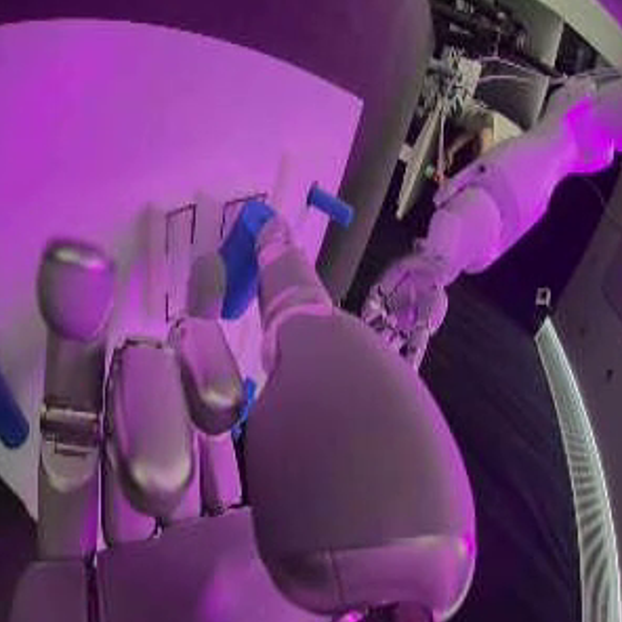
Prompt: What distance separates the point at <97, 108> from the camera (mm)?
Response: Somewhere near 77 millimetres.

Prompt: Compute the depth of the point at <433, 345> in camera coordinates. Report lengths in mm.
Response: Depth: 1499 millimetres.

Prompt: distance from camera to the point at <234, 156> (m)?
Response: I'd say 0.162 metres.

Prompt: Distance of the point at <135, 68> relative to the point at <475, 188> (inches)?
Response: Around 17.3 inches, point to point.

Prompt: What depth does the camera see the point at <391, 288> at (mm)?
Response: I'd estimate 431 millimetres.

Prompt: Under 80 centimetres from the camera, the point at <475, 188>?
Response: Yep.

